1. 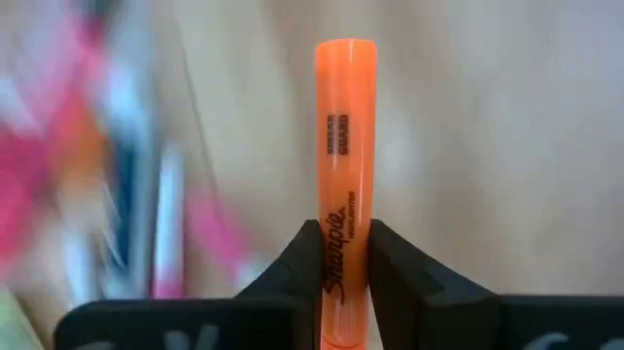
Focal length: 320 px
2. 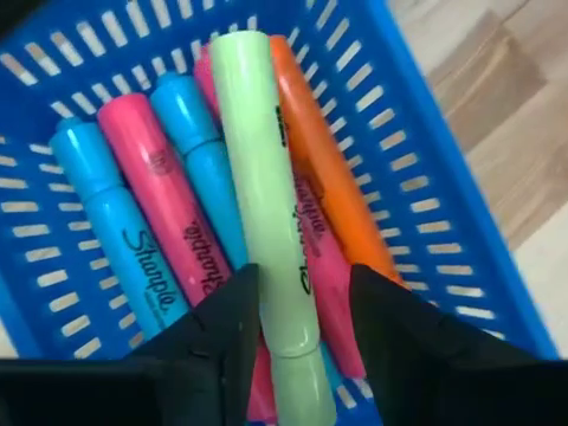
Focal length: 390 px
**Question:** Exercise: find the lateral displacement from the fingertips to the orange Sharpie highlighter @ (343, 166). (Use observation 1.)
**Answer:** left by 0.2 centimeters

